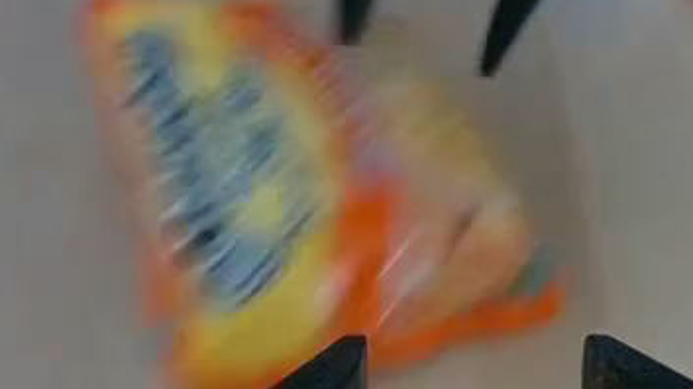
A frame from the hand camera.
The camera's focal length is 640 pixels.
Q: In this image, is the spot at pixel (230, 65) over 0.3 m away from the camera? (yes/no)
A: no
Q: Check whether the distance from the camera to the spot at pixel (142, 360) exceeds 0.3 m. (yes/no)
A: no
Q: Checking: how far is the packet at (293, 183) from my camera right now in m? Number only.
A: 0.183
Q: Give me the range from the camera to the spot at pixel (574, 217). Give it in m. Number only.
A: 0.236
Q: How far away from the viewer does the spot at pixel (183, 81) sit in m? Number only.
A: 0.203
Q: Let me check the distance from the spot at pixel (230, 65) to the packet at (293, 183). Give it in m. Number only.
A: 0.049
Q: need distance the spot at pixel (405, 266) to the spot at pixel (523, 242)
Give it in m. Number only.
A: 0.045
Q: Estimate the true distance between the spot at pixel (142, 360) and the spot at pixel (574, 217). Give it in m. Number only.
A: 0.159
